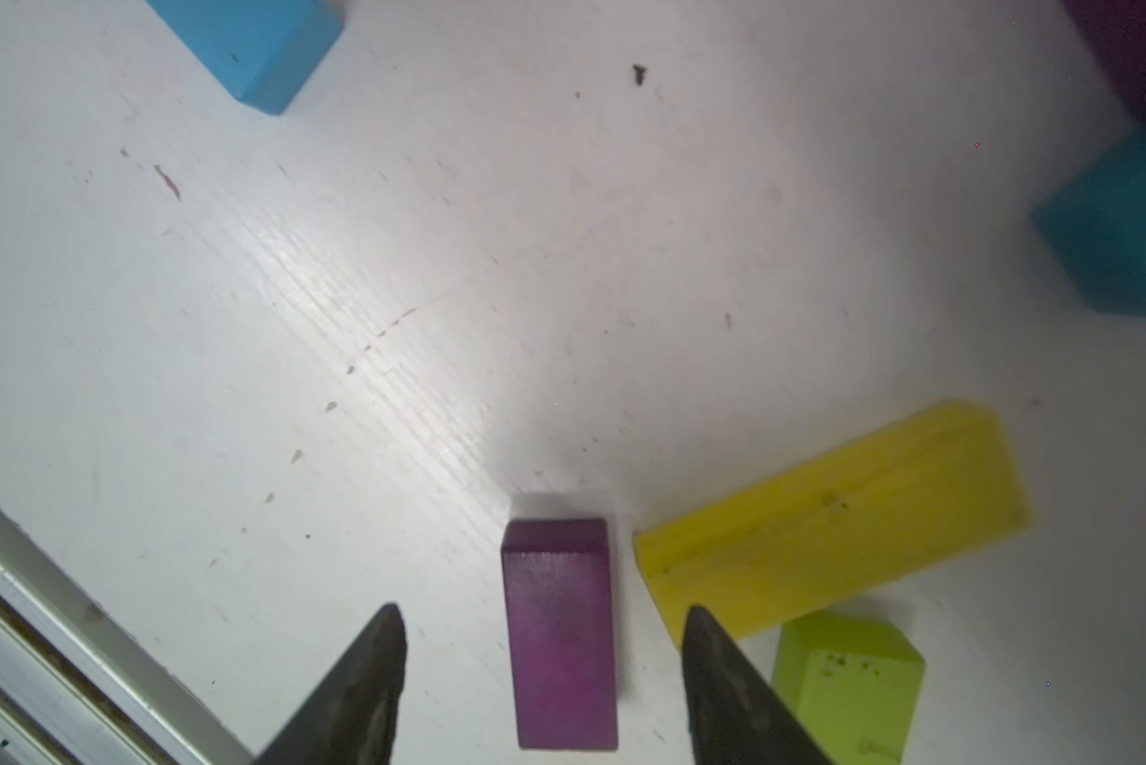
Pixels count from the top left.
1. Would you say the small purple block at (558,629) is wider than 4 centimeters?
No
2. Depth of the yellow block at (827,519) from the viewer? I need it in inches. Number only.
4.6
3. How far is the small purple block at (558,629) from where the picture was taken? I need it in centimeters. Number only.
12.8
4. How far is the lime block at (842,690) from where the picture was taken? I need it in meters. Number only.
0.126
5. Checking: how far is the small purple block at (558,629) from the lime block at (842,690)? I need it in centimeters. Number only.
7.6
